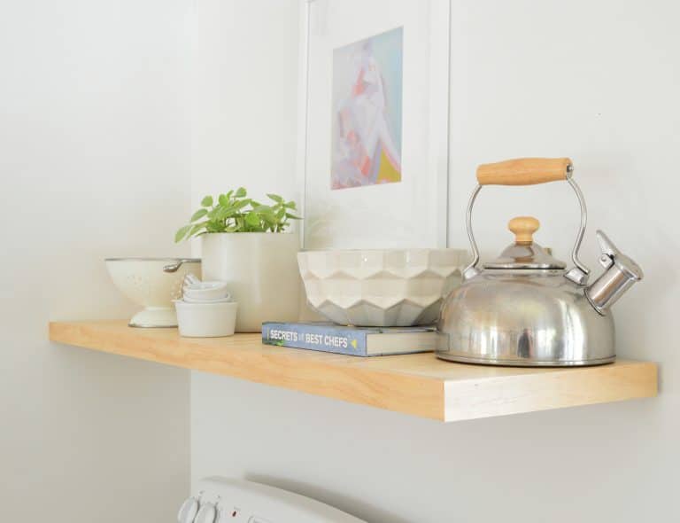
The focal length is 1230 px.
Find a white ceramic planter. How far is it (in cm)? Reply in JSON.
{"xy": [256, 275], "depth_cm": 184.6}
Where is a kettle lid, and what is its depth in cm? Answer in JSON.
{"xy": [524, 249], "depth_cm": 145.8}
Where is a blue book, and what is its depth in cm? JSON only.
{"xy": [351, 338], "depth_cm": 151.6}
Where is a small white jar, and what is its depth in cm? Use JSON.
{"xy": [206, 318], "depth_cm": 176.6}
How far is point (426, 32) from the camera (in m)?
1.75
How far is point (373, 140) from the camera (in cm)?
184.6
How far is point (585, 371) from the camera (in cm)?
138.4
